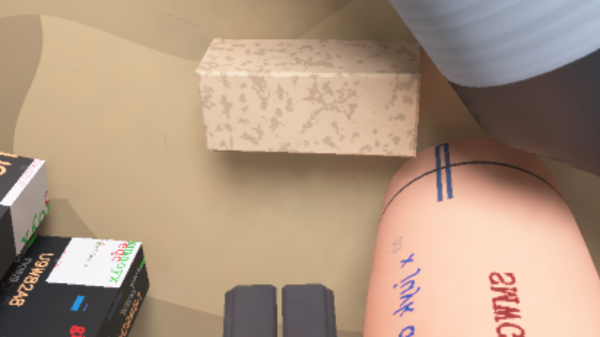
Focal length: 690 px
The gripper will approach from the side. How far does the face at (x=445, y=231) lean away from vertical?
~2°

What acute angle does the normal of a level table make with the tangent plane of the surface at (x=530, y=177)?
~4°

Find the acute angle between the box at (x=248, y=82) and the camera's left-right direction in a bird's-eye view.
~2°

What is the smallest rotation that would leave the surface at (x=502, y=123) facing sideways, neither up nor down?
~40°

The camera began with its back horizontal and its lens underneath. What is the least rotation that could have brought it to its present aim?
~34°

